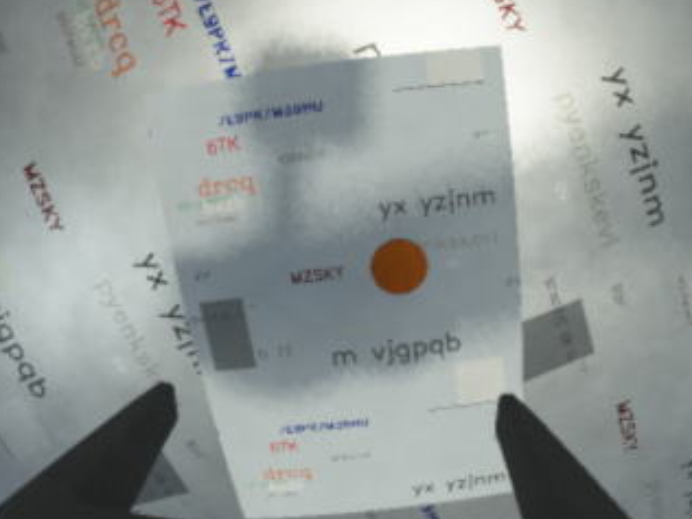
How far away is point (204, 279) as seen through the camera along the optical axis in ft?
0.82

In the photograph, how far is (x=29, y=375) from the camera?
12.19 inches

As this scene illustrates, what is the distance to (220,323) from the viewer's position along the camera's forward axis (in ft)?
0.84

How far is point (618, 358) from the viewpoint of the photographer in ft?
0.96

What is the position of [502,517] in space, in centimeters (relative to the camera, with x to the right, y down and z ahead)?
(10.2, 17.1, 32.8)

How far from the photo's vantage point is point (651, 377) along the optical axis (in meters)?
0.30

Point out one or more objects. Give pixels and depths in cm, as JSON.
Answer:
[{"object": "book", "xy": [305, 292], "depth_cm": 25.2}, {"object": "coin", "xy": [399, 266], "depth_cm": 24.5}]

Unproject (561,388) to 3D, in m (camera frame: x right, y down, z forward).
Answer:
(0.126, 0.076, 0.300)

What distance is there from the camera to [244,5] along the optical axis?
249 mm

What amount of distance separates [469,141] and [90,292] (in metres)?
0.22

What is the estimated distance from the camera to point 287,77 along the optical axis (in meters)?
0.23

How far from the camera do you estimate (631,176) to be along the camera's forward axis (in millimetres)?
265
